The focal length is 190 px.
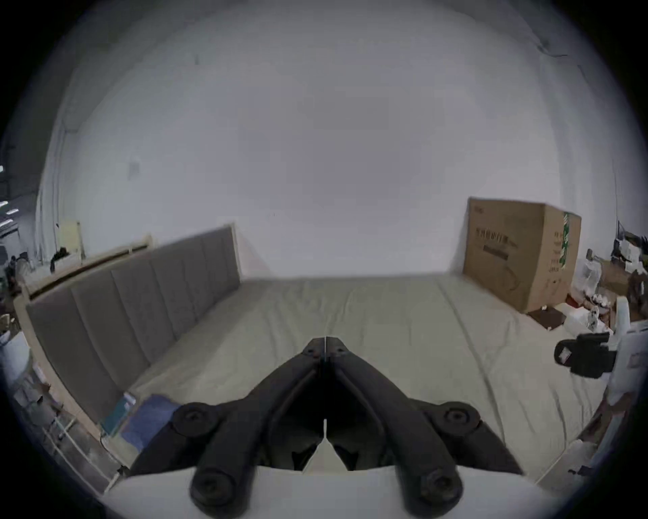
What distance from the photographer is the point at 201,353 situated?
52.4 cm

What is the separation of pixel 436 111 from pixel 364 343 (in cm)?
134.7

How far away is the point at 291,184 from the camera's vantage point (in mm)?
1043

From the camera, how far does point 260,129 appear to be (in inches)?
37.49

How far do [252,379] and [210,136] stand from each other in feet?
4.581

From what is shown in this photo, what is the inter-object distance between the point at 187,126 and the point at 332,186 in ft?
3.898

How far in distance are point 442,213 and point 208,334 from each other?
4.525ft

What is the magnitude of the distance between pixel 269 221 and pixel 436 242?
104.1 centimetres

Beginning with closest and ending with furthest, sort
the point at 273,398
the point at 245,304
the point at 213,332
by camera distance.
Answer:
the point at 273,398
the point at 213,332
the point at 245,304

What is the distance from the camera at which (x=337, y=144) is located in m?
0.960

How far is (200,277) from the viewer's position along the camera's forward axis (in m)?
0.756

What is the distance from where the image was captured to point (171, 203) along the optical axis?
3.642 ft

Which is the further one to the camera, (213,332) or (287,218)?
(287,218)

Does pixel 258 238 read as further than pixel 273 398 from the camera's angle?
Yes

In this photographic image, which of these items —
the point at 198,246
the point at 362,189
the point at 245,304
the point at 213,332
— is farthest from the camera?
the point at 362,189

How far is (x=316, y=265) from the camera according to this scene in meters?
1.163

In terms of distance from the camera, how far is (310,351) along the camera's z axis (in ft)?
0.301

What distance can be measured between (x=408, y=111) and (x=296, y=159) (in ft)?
2.436

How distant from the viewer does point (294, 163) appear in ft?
3.303

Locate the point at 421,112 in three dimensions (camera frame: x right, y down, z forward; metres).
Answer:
(0.592, -0.900, 0.840)

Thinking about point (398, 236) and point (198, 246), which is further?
point (398, 236)

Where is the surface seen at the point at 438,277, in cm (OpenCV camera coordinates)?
(70.9, 10.6, 105.9)

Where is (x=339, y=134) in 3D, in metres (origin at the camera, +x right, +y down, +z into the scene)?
(0.084, -0.713, 0.942)
